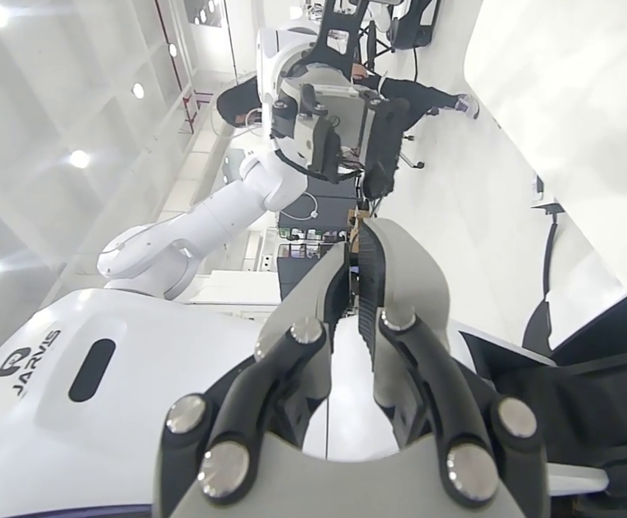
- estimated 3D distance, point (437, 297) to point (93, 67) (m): 6.66
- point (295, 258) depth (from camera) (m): 4.82
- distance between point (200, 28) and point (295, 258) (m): 5.32
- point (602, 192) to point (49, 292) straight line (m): 6.22
